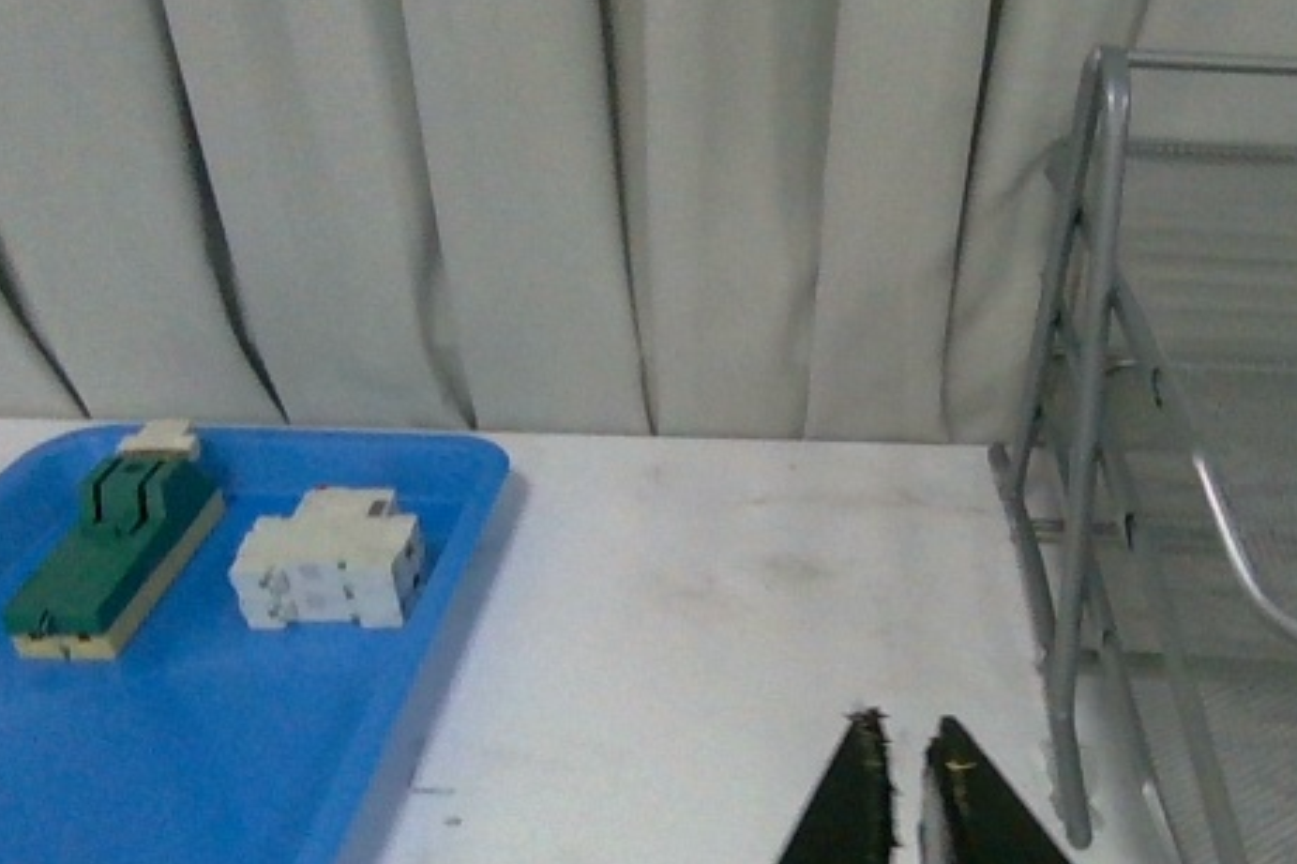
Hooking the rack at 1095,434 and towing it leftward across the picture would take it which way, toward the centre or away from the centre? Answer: toward the centre
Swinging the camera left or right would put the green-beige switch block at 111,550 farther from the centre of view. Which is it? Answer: right
